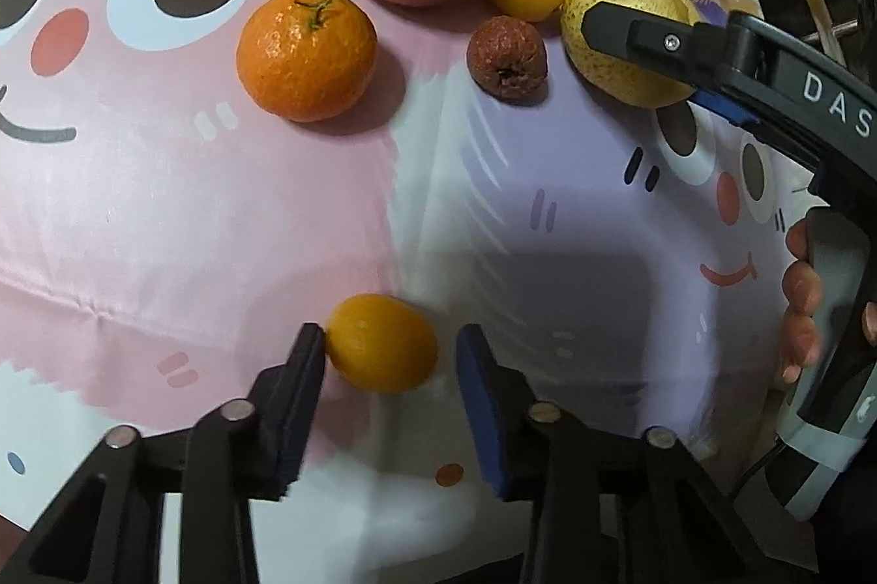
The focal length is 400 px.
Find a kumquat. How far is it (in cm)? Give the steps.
Location: (383, 343)
Endpoints: (382, 294), (382, 394)
Size in pixels = 394 - 294 = 100 px
Real size: about 3.1 cm
Depth = focal length * real size / size in pixels = 400 * 3.1 / 100 = 12.4 cm
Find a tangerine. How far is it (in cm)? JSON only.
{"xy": [306, 55], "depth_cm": 10.1}
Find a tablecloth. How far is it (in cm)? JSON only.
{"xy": [127, 218], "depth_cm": 12.3}
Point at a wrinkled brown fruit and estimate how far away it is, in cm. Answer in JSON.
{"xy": [508, 56], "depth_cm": 12.5}
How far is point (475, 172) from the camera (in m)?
0.146
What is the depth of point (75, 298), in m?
0.118
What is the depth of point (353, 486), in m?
0.137
